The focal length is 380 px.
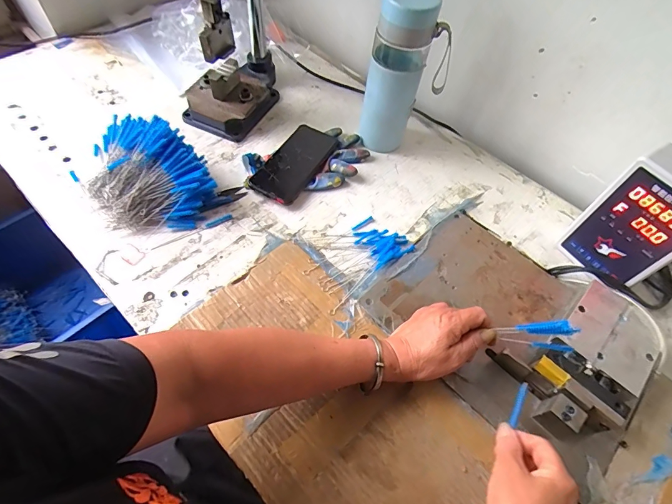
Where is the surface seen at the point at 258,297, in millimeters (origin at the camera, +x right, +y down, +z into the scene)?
(-98, 58, 483)

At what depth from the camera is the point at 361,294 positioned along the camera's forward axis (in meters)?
0.494

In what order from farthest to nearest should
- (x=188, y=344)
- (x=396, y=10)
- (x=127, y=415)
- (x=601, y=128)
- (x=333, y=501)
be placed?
(x=601, y=128) > (x=396, y=10) > (x=333, y=501) > (x=188, y=344) > (x=127, y=415)

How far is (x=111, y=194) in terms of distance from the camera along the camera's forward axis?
0.506 m

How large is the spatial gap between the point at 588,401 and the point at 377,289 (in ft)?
0.836

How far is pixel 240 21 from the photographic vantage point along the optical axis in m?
0.653

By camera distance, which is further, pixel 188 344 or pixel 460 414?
pixel 460 414

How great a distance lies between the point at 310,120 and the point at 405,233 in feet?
0.921

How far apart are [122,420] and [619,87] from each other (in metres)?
0.683

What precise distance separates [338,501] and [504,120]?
24.85 inches

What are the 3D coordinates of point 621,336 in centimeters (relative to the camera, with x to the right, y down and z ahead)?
(33.0, 9.8, 43.9)

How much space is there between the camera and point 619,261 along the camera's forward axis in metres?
0.490

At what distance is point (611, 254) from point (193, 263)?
1.805 feet

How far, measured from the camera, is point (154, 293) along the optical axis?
0.474m

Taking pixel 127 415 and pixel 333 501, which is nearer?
pixel 127 415

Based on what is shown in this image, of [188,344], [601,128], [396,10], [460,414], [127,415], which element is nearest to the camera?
[127,415]

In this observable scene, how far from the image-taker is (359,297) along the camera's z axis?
491 mm

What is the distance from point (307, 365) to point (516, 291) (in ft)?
1.027

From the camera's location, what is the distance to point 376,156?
636 mm

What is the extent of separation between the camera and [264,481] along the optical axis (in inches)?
14.88

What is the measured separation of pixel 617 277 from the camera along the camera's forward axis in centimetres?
49.8

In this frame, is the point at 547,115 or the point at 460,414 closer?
the point at 460,414

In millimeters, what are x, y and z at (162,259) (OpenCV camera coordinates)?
(-230, 10, 501)
